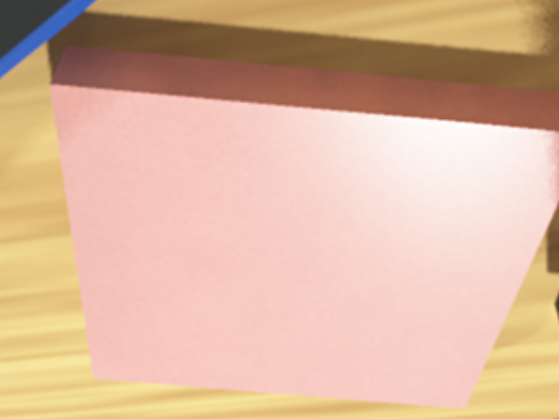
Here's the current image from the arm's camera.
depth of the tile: 9.5 cm
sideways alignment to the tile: 1.1 cm right
